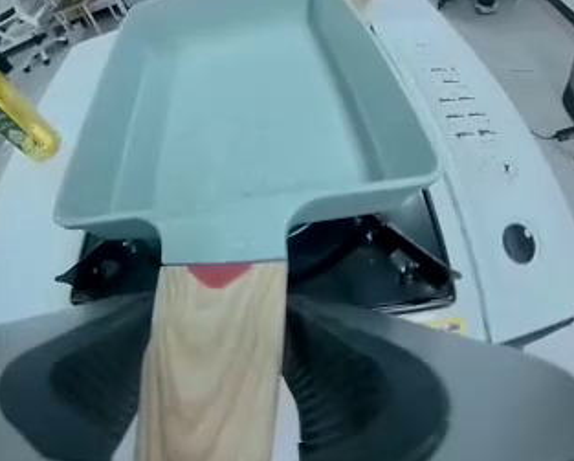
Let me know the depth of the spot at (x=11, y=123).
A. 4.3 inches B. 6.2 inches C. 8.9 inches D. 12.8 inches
C.
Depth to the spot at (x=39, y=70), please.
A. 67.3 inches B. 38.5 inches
A.
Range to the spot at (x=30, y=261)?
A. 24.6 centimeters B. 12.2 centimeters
A.
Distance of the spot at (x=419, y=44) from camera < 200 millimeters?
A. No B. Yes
A.
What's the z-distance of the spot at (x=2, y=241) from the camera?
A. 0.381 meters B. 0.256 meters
B.
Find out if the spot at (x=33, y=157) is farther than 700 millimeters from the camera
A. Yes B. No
B.
